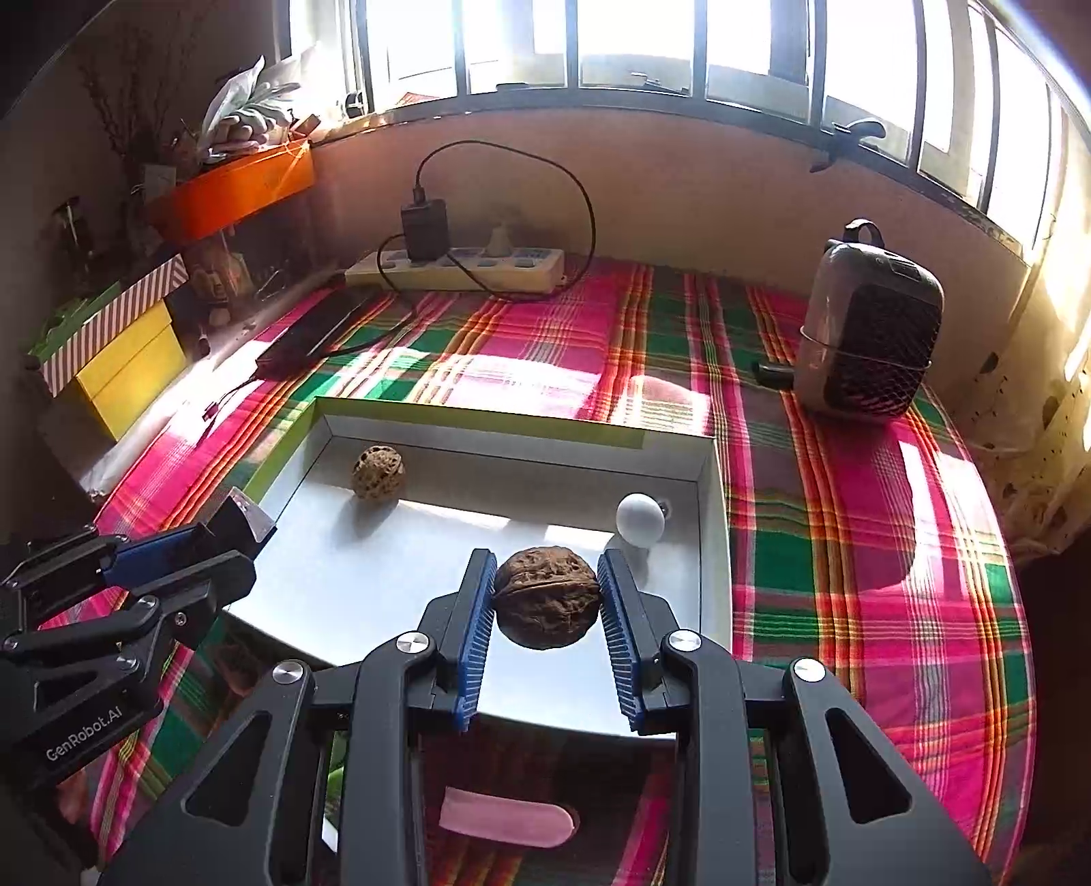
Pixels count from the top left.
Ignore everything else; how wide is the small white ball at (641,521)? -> Approximately 0.9 inches.
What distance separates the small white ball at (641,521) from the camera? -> Looks like 7.5 inches.
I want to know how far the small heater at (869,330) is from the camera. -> Its depth is about 8.0 inches.
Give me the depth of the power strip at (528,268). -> 15.3 inches from the camera.
